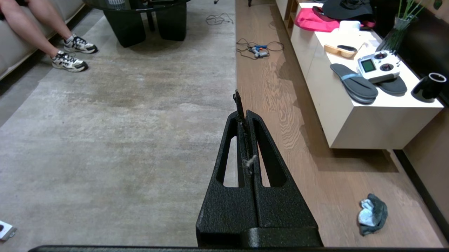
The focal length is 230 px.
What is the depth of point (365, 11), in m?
1.361
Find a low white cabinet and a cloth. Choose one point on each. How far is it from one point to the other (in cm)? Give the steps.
Low white cabinet: pixel (371, 123), depth ≈ 101.8 cm
Cloth: pixel (372, 214), depth ≈ 100.5 cm
Offset in the image plane ≈ 41.1 cm
Depth offset = 101.8 - 100.5 = 1.3 cm
Straight-line distance = sqrt(offset in the image plane^2 + depth offset^2) = sqrt(41.1^2 + 1.3^2) = 41.1 cm
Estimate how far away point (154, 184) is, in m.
1.130
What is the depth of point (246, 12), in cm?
255.0
